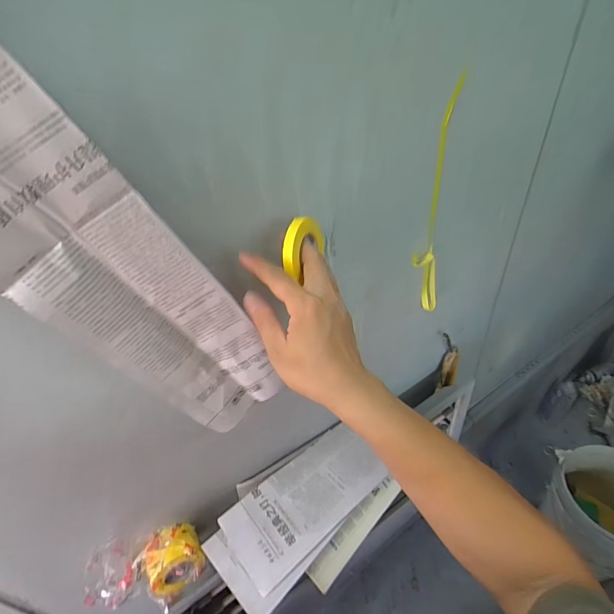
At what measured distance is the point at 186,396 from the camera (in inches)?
16.00

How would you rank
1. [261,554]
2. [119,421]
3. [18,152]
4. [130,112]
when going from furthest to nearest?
[261,554], [119,421], [130,112], [18,152]

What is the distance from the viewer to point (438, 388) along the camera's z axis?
2.738ft

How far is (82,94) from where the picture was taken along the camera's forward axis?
0.862 ft

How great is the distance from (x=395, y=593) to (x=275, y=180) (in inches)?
57.09

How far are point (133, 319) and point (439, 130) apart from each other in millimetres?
414

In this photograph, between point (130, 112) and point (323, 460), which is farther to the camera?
point (323, 460)

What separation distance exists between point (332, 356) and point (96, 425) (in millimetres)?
279

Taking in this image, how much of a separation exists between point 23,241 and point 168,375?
0.568ft

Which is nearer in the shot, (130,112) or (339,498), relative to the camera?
(130,112)

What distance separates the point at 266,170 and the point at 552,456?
1.85m

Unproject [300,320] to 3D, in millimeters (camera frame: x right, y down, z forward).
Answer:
(-5, 12, 322)

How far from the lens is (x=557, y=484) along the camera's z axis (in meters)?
1.19

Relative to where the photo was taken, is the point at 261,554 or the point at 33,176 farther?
the point at 261,554

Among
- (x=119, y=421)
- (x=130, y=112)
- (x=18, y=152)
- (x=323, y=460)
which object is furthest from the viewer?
(x=323, y=460)

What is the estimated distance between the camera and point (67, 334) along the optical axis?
0.32 meters

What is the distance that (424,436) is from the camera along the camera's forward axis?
32.8 centimetres

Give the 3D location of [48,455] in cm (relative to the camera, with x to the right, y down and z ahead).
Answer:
(-27.2, 15.6, 39.3)

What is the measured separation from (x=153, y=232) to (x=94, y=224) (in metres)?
0.04

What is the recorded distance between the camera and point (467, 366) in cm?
88.2

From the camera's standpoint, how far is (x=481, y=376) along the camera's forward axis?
101.5 centimetres

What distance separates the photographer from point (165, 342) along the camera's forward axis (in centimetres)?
37.2

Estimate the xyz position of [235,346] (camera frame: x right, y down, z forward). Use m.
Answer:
(-0.078, 0.043, 0.406)
